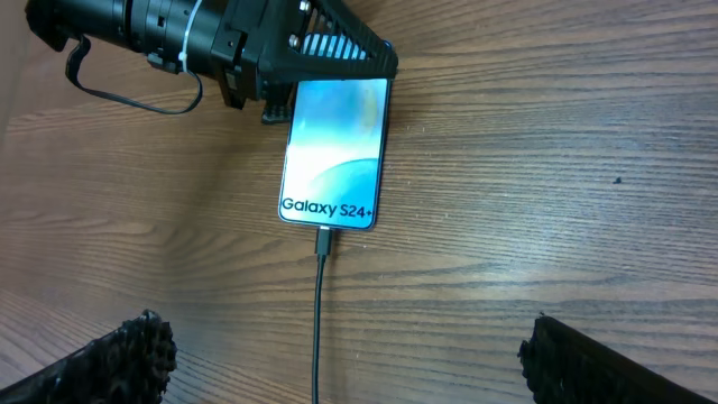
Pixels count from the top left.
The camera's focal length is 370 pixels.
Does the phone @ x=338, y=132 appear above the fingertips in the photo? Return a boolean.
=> True.
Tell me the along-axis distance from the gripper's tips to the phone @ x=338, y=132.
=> I'd say 22.8 centimetres.
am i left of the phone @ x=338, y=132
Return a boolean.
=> false
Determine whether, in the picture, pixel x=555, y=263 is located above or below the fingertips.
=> Pixel x=555, y=263 appears above the fingertips in the picture.
